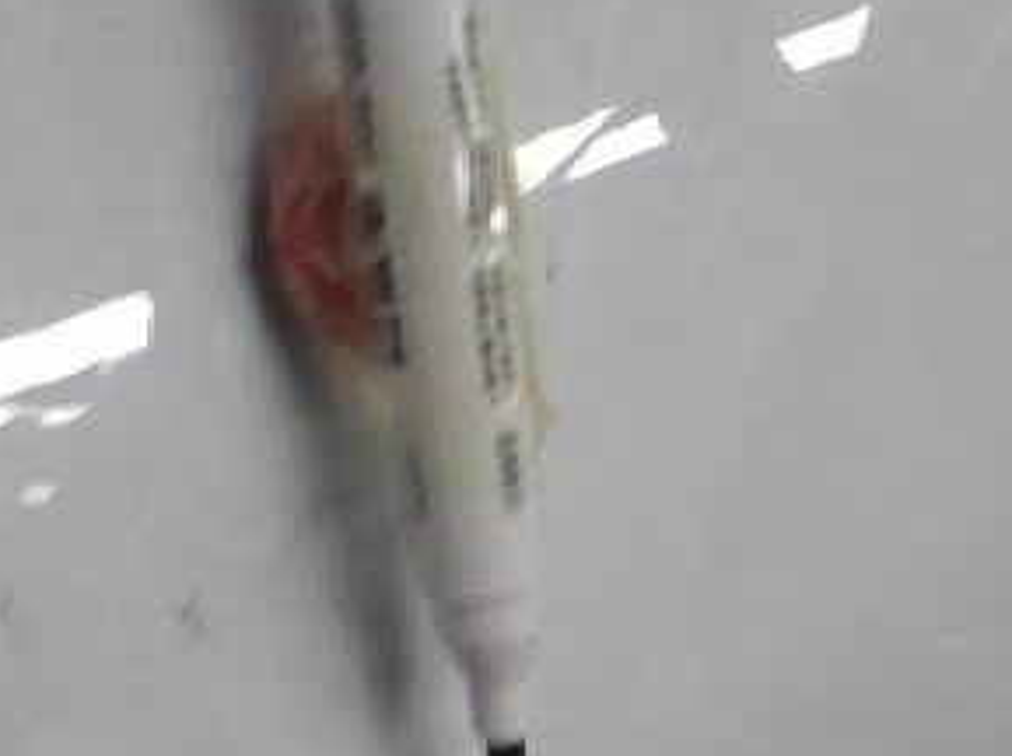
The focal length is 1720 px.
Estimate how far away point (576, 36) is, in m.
0.203
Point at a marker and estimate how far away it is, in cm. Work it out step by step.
Position in the image: (435, 183)
Edges: (372, 253), (518, 232)
Size in the image = sqrt((518 - 372)^2 + (253 - 232)^2) = 148 px
Real size: about 1.5 cm
Distance = focal length * real size / size in the image = 1720 * 1.5 / 148 = 17.4 cm
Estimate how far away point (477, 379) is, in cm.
17.7
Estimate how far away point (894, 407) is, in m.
0.245
